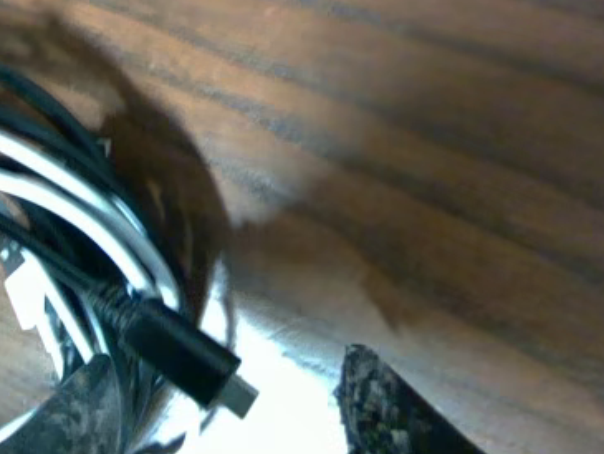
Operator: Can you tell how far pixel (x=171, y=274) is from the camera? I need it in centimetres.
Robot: Roughly 11.3 centimetres.
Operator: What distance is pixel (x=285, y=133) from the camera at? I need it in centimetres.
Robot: Roughly 11.7 centimetres.
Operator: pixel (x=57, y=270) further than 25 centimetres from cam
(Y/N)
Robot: N.
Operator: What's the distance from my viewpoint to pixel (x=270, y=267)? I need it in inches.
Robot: Roughly 4.8 inches.
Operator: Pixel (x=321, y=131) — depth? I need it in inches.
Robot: Roughly 4.6 inches.
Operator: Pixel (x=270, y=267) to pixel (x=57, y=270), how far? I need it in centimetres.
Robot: Roughly 4.7 centimetres.
